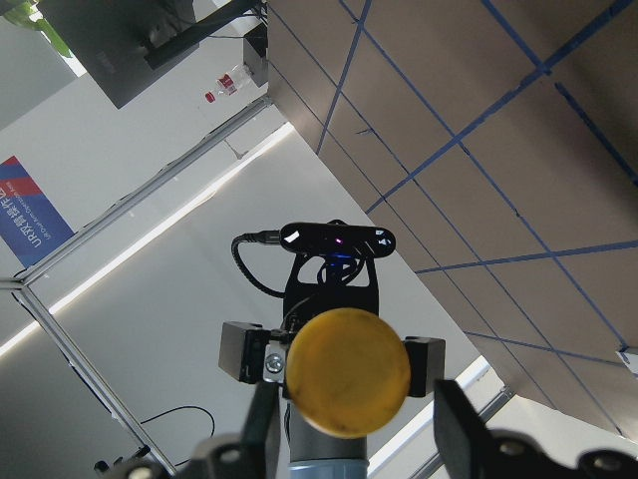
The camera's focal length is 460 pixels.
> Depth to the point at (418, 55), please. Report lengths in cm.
Close to 67.6 centimetres.
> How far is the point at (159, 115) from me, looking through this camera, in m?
Approximately 2.535 metres.
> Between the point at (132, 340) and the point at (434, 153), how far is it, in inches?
Straight line: 81.6 inches.
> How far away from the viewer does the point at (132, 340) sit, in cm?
It's 239.5 centimetres away.
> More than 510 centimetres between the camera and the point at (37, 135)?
no
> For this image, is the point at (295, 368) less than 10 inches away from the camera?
yes
